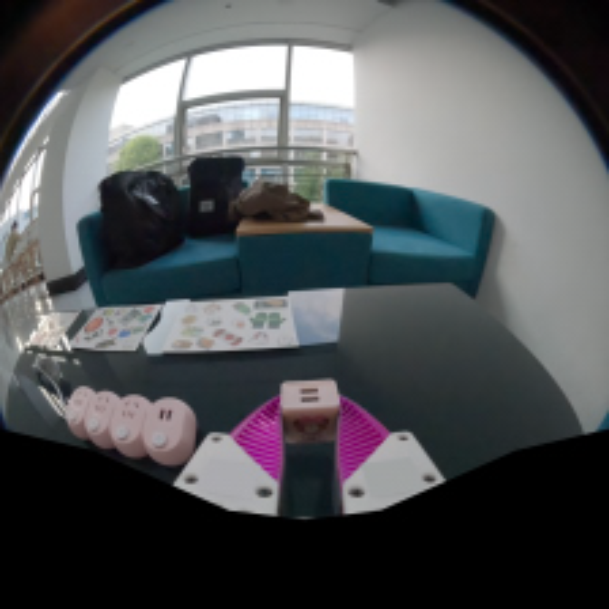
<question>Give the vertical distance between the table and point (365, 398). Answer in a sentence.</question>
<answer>It's 0.0cm up.</answer>
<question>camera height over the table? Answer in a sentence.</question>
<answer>It's 22.2cm up.</answer>
